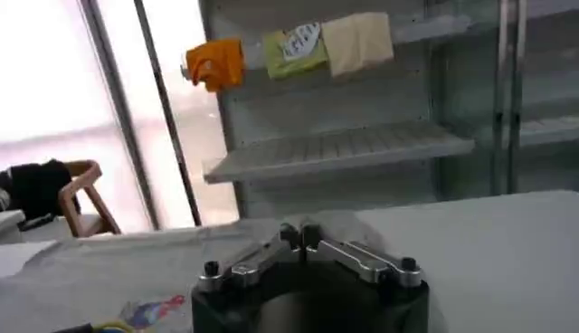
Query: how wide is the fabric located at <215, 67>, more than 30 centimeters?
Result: No
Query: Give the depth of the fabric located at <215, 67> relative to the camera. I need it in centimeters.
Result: 93.6 centimeters
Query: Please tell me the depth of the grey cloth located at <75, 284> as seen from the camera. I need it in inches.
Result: 16.0 inches
